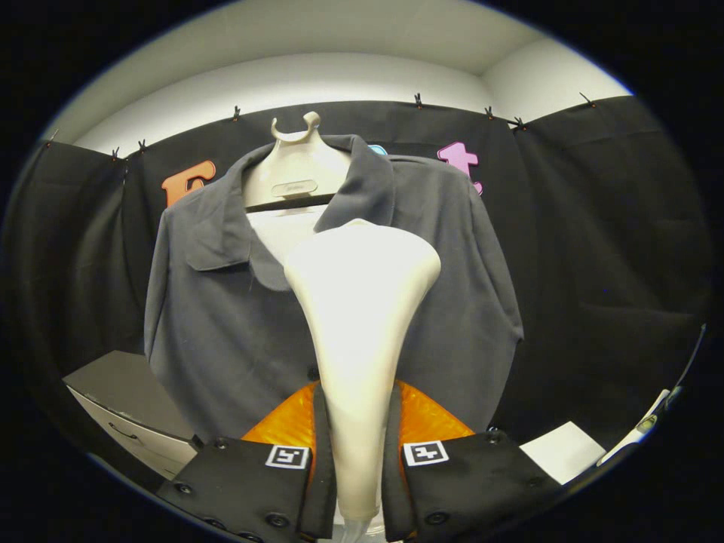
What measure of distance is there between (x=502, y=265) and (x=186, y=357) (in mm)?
390

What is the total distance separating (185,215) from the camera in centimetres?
24.2

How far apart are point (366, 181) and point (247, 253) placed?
14.6cm

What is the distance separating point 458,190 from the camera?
0.258 m

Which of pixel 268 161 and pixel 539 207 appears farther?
pixel 539 207

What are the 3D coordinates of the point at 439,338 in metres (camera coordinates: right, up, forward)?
(0.082, -0.081, 0.238)

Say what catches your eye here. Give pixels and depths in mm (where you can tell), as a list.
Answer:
- pale hanger [295, 162]
- cream-coloured garment steamer [358, 302]: 131 mm
- white sheet [564, 451]
- dark grey shirt [228, 324]: 230 mm
- grey cabinet [127, 407]

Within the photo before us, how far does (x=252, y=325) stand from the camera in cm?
23.1

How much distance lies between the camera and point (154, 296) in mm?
214

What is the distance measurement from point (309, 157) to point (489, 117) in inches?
50.24

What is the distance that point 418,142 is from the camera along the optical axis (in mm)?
880

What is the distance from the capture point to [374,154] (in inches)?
9.64

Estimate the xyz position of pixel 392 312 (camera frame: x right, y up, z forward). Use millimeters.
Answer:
(17, -26, 131)

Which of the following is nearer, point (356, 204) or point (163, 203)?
point (356, 204)

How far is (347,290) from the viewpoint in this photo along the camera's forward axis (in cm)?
13.5

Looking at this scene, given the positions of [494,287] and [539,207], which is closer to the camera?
[494,287]

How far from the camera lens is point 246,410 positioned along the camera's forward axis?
8.70 inches

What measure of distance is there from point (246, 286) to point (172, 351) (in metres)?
0.148
